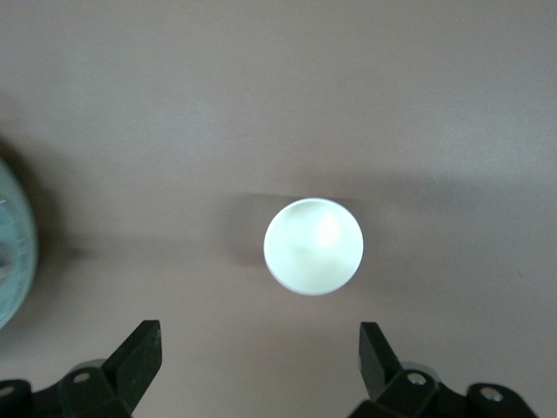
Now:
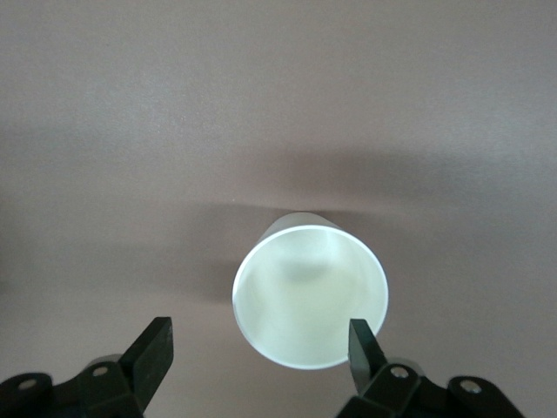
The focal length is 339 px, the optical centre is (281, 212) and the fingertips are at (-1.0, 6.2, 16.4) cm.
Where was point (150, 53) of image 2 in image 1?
[203, 89]
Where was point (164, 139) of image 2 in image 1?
[211, 148]
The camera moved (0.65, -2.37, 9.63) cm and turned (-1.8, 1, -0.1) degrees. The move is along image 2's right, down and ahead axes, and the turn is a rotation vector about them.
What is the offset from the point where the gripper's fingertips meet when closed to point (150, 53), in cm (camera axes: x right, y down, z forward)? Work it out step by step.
Match in image 1: (203, 89)
Lens distortion: small
Without the rotation = (203, 89) rotated by (1.8, -1, 0.1) degrees = (196, 76)
Shift in x = 196 - 150 = 46 px
Pixels from centre = 196 - 281 = -85 px
Depth = (focal length · move right - pixels from centre · move ahead) / shift = (339 · 0.65 - (-85) · 9.63) / 46 = (220.35 - (-818.55)) / 46 = 1038.9 / 46 = 22.6 cm
Right of the camera ≈ -8.9 cm
Down from the camera ≈ -10.7 cm
From the fingertips = (right, down, depth) - fingertips = (-8.9, -10.7, 22.6) - (-1.0, 6.2, 16.4) = (-7.9, -16.9, 6.2) cm
If I closed now, would that point be between the fingertips? no
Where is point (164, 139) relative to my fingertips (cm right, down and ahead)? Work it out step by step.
Match in image 1: (211, 148)
Lens distortion: small
Without the rotation = (211, 148) rotated by (1.8, -1, 0.1) degrees = (204, 137)
Shift in x = 204 - 164 = 40 px
Pixels from centre = 204 - 281 = -77 px
Depth = (focal length · move right - pixels from centre · move ahead) / shift = (339 · 0.65 - (-77) · 9.63) / 40 = (220.35 - (-741.51)) / 40 = 961.86 / 40 = 24.0 cm
Right of the camera = (x - centre x) · depth / focal length = (164 - 281) · 24.0 / 339 = -8.3 cm
Down from the camera = (y - centre y) · depth / focal length = (139 - 212) · 24.0 / 339 = -5.2 cm
From the fingertips = (right, down, depth) - fingertips = (-8.3, -5.2, 24.0) - (-1.0, 6.2, 16.4) = (-7.3, -11.4, 7.6) cm
If I closed now, would that point be between the fingertips? no
